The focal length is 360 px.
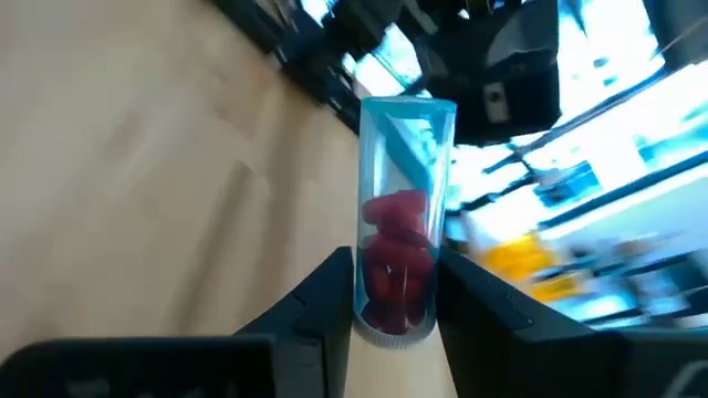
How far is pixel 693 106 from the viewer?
2.669 m

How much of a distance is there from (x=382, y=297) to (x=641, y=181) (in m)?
3.742

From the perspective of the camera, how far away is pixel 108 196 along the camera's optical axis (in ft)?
0.856

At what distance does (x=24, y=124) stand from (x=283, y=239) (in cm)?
22.0

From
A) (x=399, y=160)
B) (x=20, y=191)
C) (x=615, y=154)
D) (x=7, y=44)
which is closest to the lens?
(x=399, y=160)

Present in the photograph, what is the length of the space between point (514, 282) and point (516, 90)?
0.276m

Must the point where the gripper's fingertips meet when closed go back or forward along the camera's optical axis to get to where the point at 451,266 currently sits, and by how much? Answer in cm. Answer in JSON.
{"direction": "back", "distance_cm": 2.1}

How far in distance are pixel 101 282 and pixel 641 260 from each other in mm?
3943

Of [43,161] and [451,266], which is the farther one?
[43,161]

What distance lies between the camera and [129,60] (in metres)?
0.333

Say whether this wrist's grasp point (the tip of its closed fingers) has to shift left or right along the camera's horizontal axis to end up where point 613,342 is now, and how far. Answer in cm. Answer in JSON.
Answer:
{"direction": "right", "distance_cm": 1.6}

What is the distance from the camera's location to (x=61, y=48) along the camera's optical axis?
28.7cm

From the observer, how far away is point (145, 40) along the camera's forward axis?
0.359 m

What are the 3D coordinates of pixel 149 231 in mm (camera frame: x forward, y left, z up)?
(271, 161, -25)

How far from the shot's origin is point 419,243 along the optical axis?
0.090 metres

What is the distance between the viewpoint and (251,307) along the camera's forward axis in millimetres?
306

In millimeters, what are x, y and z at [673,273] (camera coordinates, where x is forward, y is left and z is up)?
(2817, -2479, -592)

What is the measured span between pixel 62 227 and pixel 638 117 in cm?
347.9

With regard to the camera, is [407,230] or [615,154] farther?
[615,154]

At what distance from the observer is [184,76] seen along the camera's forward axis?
14.81 inches

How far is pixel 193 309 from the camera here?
268 millimetres

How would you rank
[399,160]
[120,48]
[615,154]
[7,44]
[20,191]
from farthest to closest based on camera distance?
[615,154], [120,48], [7,44], [20,191], [399,160]

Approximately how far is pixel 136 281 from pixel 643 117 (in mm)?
3470

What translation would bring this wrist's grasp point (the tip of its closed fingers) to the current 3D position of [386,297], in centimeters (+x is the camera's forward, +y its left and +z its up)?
(-1.6, 0.4, -0.7)

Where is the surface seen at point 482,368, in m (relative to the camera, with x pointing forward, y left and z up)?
(0.068, -0.023, -0.033)

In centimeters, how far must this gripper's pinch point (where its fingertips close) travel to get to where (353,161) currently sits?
46.3

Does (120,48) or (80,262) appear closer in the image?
(80,262)
